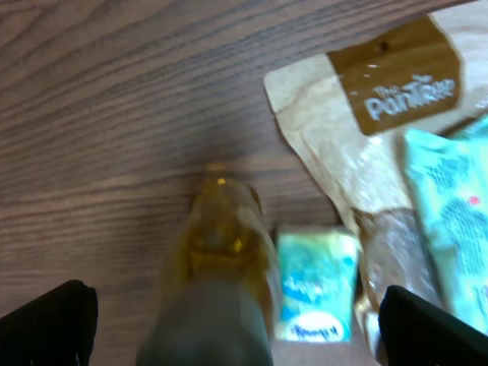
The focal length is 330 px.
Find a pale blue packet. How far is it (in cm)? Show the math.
Pixel: (318, 249)
Opposite edges: (316, 342), (318, 228)
Size in pixels = √((318 - 316)² + (342 - 228)²) = 114 px
Real size ≈ 7.4 cm
Distance = focal length · real size / size in pixels = 330 · 7.4 / 114 = 21.4 cm
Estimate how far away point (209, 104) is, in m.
0.222
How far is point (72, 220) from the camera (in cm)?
23.1
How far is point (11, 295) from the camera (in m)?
0.238
